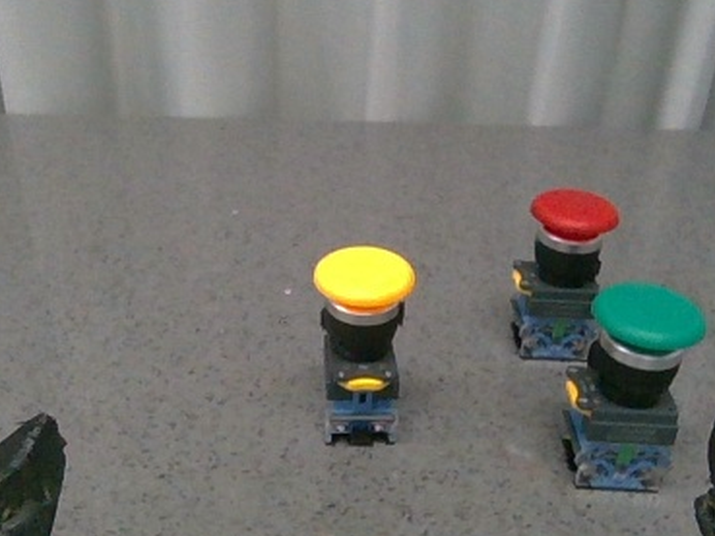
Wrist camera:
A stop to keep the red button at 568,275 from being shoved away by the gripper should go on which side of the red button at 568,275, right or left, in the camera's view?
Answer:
right
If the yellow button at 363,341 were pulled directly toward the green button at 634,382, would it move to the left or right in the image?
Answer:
right
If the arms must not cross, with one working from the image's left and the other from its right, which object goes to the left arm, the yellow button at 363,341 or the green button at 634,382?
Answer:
the yellow button
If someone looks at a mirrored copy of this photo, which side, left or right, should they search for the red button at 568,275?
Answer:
left
